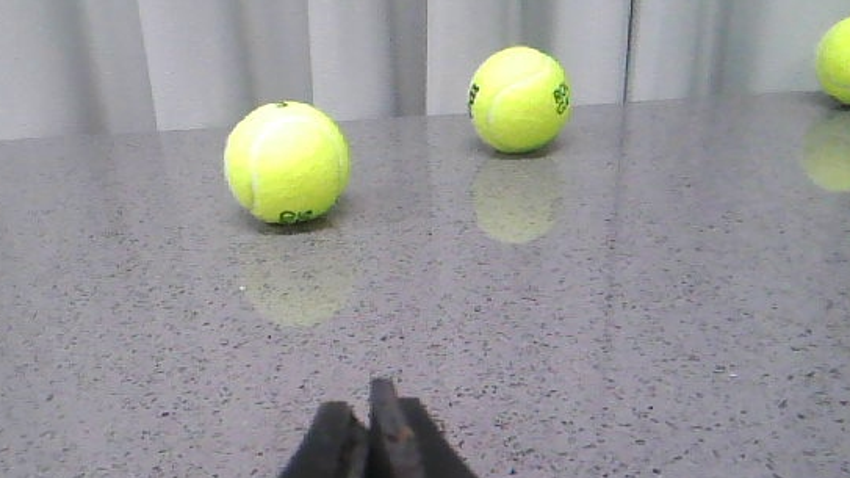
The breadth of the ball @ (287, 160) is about 7 centimeters.
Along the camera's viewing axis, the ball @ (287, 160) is 42 centimeters out.
